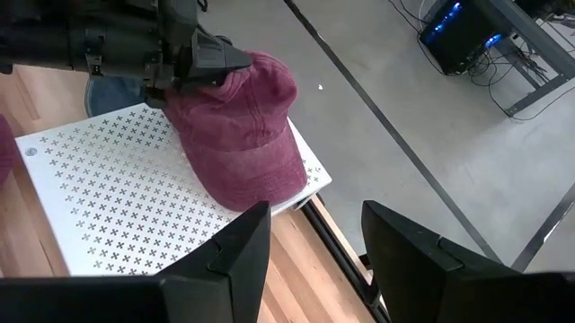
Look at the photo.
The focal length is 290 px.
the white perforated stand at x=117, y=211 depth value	31.8 centimeters
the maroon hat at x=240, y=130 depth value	34.4 centimeters
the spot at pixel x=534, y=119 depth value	255.7 centimeters
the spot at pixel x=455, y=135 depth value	212.2 centimeters
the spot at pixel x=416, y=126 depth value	203.0 centimeters
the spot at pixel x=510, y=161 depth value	218.2 centimeters
